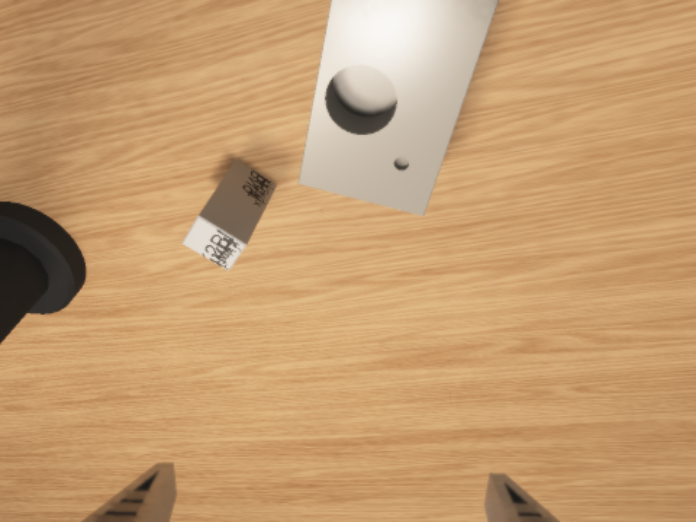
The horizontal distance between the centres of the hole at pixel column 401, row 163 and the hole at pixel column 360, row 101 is 0.036m.
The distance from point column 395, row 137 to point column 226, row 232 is 0.101m.
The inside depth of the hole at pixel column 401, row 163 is 0.005m.
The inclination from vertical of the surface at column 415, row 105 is 90°.
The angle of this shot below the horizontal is 53°.
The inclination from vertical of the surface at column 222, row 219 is 1°.
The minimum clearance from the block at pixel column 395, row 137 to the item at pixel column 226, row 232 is 0.041m.
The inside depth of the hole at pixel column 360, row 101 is 0.021m.
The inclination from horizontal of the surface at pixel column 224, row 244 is 1°.
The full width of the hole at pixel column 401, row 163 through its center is 0.007m.
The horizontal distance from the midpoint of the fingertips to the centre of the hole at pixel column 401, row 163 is 0.025m.
